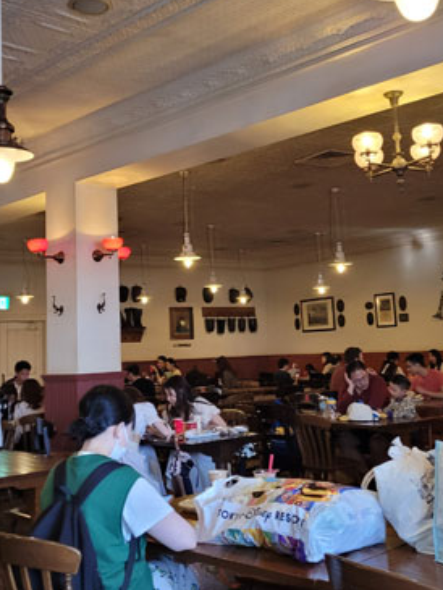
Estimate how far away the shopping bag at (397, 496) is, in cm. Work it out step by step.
Opposite edges: (399, 437), (398, 538)
Physical span ≈ 33.7 cm
Span in pixels = √((399 - 398)² + (538 - 437)²) = 101 px
Focal length ≈ 710 px
Depth = focal length × physical span / span in pixels = 710 × 33.7 / 101 = 236.9 cm
